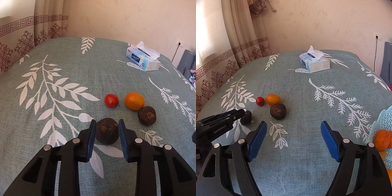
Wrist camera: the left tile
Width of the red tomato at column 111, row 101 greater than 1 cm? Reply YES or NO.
YES.
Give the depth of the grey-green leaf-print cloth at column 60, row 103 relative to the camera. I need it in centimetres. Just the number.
18.0
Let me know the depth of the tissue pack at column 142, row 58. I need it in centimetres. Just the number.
32.2
